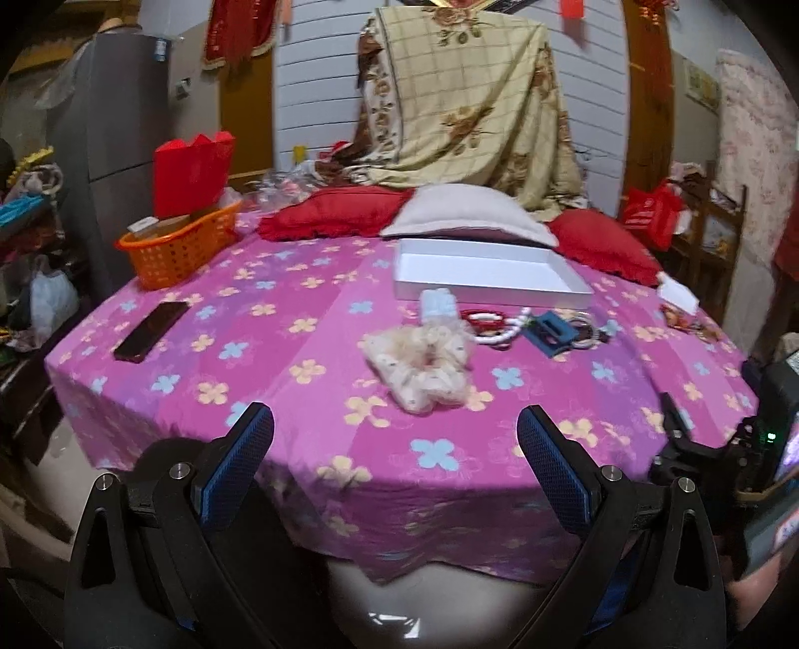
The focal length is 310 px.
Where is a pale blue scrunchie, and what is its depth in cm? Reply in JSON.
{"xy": [438, 305], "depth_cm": 39.0}
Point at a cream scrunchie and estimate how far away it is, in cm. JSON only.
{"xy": [421, 369], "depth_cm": 30.8}
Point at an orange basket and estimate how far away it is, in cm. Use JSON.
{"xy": [182, 244], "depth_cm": 49.5}
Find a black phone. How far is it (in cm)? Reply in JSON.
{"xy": [150, 332], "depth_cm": 37.6}
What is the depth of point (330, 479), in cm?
23.6
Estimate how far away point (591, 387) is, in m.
0.309
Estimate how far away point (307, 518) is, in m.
0.306
